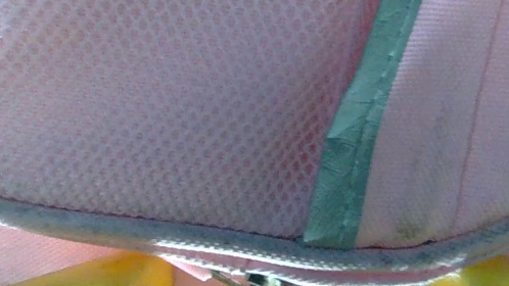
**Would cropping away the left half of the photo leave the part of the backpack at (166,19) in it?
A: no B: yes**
A

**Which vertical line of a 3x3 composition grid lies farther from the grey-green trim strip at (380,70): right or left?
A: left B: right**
A

